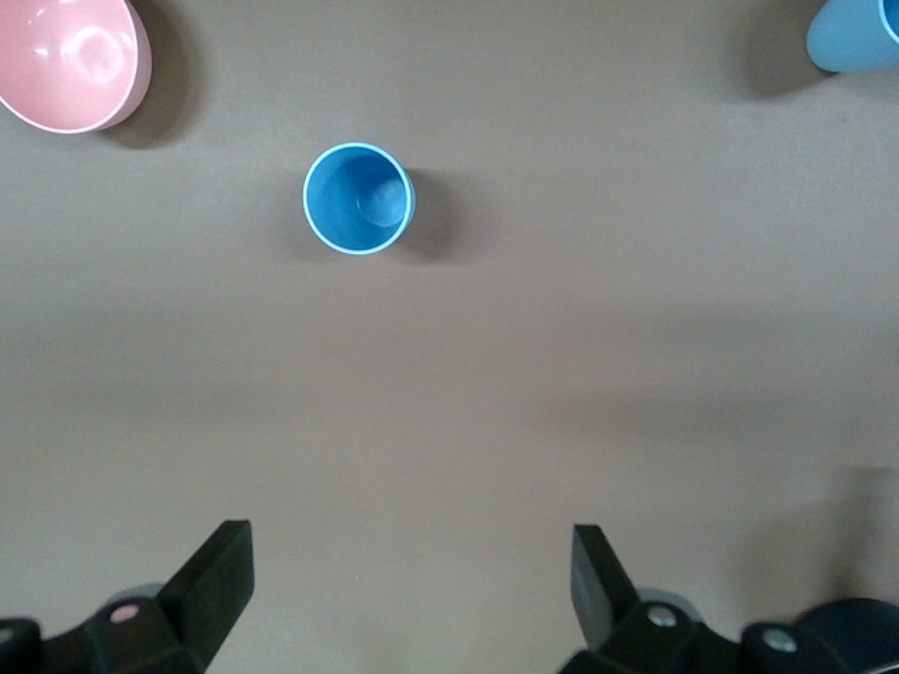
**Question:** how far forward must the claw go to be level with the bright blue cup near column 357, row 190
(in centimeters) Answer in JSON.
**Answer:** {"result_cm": 33.7}

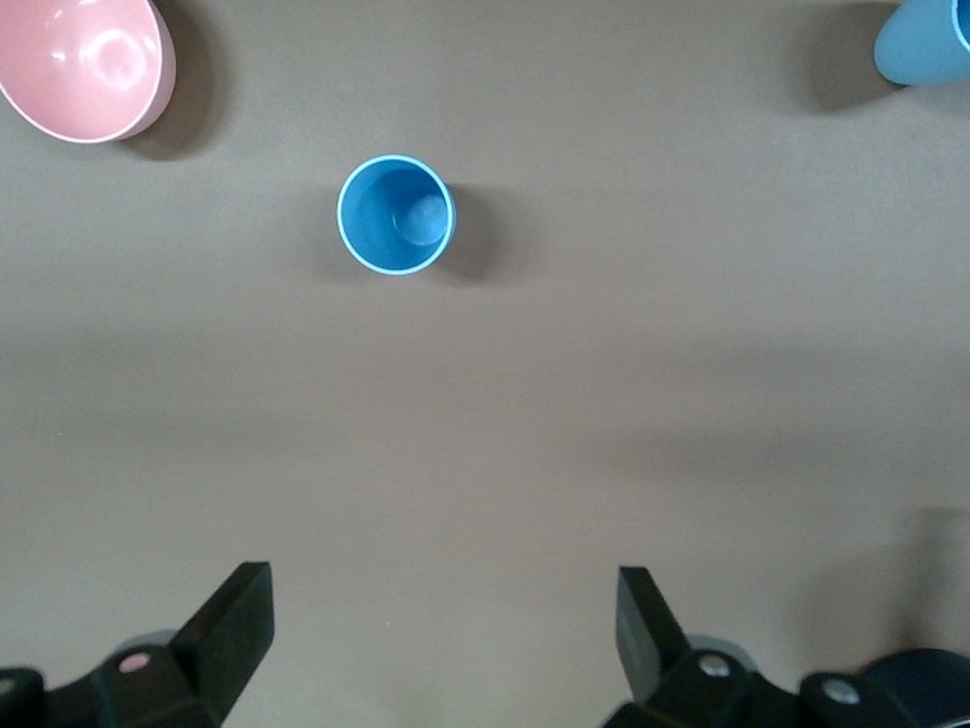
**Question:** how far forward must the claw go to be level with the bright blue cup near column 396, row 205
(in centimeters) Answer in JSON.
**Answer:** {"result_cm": 34.2}

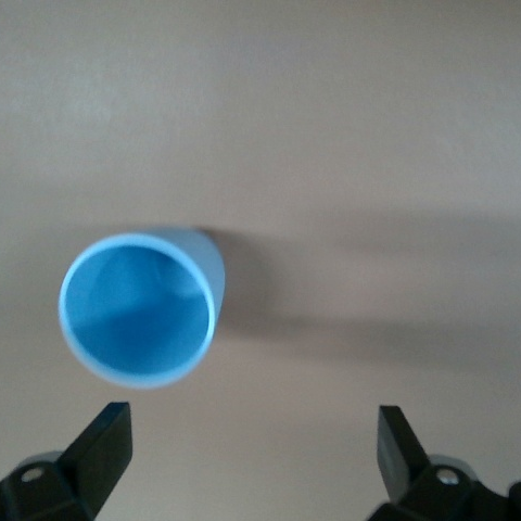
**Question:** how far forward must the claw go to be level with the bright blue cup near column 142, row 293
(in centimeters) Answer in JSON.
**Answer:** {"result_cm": 12.8}

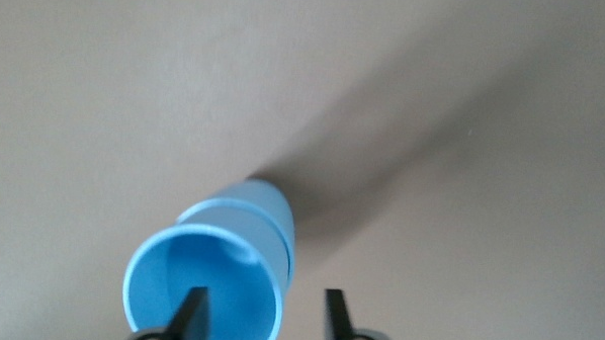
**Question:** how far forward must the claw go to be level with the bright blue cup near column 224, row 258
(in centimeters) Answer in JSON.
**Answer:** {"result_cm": 12.2}

